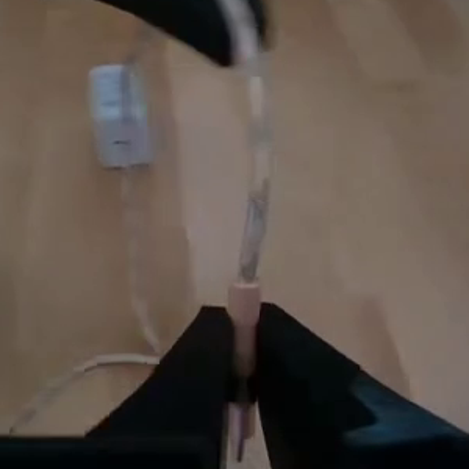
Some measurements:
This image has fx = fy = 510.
> I'm curious how wide the small white charger block is.
1: 3 cm
2: 6 cm
1
> Let me know the length of the small white charger block.
1: 3 cm
2: 2 cm
3: 6 cm
3
